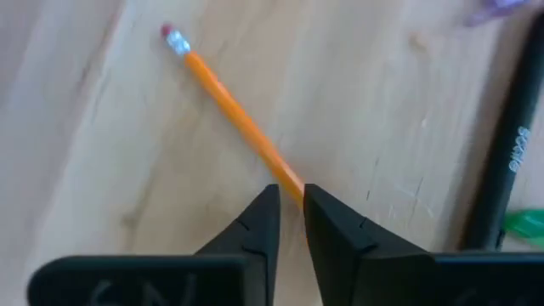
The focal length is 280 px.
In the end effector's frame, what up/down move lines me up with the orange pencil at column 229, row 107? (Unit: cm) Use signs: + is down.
-3.1
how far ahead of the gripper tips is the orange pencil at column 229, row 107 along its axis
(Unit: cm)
2.6
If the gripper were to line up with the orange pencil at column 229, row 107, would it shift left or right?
left
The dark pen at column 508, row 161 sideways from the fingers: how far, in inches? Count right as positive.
3.3
